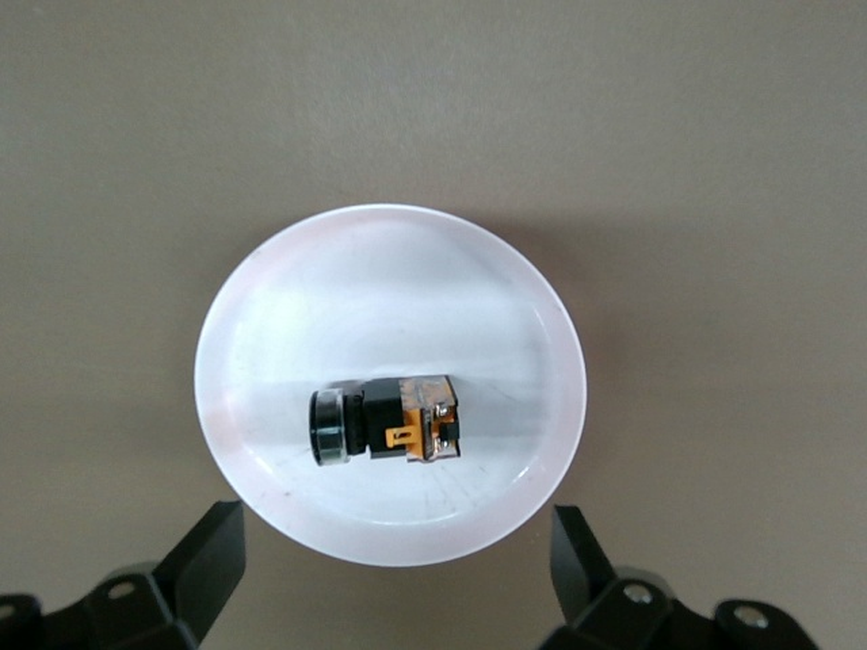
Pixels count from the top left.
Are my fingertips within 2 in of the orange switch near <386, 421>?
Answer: No.
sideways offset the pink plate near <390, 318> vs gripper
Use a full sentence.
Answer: Measured left/right from the fingertips, the pink plate near <390, 318> sits 0.4 in left.
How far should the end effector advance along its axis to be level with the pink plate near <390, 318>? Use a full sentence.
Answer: To be level with the pink plate near <390, 318>, the gripper must still advance 3.9 in.
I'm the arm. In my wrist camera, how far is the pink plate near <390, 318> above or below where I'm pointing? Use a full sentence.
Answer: To bring the jaws onto the pink plate near <390, 318> vertically in the wrist view, the gripper should travel 2.1 in up.
